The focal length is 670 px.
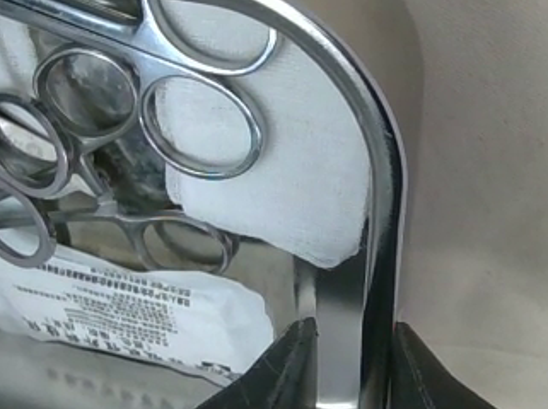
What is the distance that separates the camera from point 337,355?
0.594ft

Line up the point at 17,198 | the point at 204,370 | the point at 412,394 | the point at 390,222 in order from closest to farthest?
1. the point at 412,394
2. the point at 390,222
3. the point at 17,198
4. the point at 204,370

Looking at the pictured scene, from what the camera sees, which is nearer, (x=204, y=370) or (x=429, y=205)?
(x=429, y=205)

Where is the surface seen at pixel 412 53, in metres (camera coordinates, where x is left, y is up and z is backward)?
(-0.028, 0.030, -0.133)

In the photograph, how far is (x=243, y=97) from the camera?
138 millimetres

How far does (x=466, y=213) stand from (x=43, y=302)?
134 mm

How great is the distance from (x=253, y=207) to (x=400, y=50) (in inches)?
1.99

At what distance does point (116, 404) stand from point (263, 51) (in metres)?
0.136

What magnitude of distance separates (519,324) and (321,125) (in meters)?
0.077

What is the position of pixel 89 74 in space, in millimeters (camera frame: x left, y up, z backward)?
(40, 28, -155)

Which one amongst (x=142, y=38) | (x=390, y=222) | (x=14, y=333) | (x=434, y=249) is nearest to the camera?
(x=390, y=222)

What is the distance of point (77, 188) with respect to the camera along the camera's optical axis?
177mm

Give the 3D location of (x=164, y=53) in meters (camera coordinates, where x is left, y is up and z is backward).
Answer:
(0.021, 0.030, -0.140)

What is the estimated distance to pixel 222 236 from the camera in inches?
6.78

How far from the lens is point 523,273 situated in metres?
0.157

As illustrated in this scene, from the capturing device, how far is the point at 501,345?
0.173m

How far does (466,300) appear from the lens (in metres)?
0.168

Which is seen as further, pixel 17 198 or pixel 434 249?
pixel 17 198

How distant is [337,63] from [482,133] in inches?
1.95

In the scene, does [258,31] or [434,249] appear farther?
[434,249]

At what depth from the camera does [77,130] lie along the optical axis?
0.165 m

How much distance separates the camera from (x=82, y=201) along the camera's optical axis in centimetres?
18.2

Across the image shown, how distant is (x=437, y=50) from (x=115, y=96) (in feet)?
0.234
